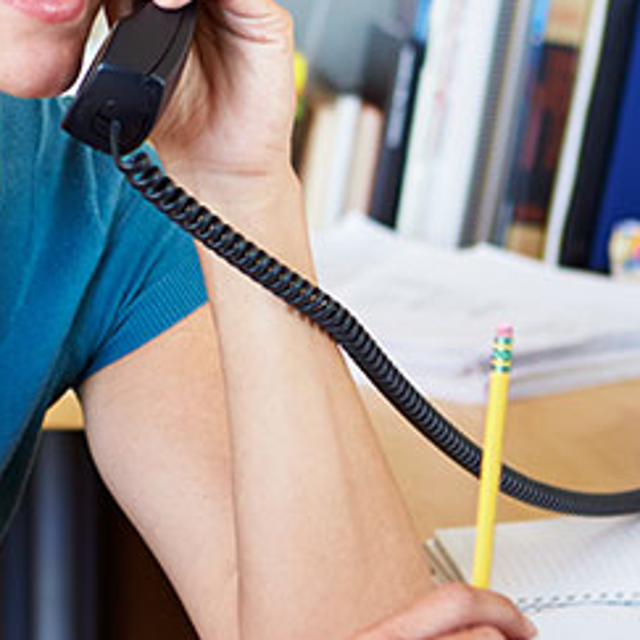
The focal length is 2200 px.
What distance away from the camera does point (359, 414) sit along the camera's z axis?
1180mm

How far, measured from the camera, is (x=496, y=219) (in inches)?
84.6

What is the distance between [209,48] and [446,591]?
466 millimetres

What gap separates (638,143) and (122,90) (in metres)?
1.02

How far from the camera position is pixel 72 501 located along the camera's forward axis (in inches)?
74.1

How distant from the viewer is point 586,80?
6.79 ft

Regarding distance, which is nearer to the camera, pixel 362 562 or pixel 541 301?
pixel 362 562

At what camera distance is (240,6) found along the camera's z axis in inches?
49.4

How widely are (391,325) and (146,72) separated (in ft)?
1.97

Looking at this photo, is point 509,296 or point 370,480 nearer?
point 370,480

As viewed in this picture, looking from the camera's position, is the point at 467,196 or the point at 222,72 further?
the point at 467,196

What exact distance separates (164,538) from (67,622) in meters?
0.68

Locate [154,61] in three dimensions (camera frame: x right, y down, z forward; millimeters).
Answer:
(-88, -138, 1166)

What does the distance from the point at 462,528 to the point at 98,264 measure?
262 millimetres

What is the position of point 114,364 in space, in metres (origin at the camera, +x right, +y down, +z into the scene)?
(-0.12, 0.03, 1.28)

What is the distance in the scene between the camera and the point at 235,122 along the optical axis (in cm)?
125

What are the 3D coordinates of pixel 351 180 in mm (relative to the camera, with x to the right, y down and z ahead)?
(32, -141, 2233)

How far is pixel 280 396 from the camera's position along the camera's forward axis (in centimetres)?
116

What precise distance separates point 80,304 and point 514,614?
0.41 m

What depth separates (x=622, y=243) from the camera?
6.69ft

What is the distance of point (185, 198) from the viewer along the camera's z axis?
117 centimetres
